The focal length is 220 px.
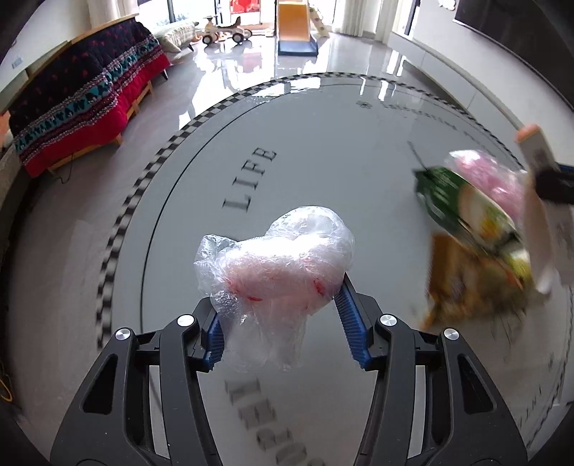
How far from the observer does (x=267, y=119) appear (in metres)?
0.264

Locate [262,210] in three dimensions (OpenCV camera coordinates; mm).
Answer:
(-23, -17, 196)

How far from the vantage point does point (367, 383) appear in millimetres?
127

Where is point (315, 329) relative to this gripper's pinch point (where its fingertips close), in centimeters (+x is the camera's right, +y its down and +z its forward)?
(2.0, 3.8, 1.7)

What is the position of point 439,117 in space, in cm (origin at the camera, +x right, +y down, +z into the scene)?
(29.7, -21.9, 31.7)

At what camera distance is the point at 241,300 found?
0.303 ft

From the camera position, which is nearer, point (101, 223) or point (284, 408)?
point (284, 408)

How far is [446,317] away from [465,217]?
78 mm

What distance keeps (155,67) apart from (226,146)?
60.33 inches

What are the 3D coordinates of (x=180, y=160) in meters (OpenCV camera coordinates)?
(-0.125, -0.080, 0.225)

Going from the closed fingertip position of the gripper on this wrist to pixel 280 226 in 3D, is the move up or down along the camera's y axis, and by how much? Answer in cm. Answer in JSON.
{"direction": "up", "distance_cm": 3.6}

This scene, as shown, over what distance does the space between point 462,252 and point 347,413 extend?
140mm

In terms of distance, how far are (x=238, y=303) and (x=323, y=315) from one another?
0.084m

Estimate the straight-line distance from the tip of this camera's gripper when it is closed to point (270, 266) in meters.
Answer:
0.044

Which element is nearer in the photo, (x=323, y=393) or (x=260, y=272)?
(x=260, y=272)

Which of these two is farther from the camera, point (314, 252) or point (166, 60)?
point (166, 60)

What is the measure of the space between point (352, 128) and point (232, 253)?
0.247 m

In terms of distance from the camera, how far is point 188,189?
20.5cm

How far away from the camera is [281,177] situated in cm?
21.6

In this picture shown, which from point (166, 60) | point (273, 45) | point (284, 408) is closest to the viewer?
point (284, 408)

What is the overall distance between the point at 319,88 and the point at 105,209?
0.903m

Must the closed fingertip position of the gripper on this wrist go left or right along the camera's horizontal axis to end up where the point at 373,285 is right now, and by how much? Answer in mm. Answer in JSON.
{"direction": "right", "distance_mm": 70}

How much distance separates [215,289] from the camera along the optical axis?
95 mm

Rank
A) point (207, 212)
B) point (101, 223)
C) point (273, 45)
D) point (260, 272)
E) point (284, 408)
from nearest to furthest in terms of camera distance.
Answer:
1. point (260, 272)
2. point (284, 408)
3. point (207, 212)
4. point (101, 223)
5. point (273, 45)

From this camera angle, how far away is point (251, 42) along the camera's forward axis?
179.5 cm

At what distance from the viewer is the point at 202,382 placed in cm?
12.3

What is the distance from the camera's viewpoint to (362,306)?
0.282 ft
